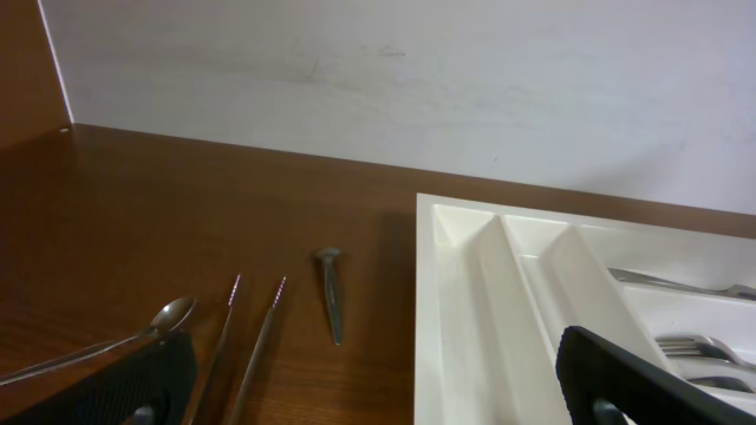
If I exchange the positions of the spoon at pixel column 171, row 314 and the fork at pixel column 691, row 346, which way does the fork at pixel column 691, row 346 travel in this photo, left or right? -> Left.
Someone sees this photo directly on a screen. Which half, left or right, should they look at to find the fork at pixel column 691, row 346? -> Right.
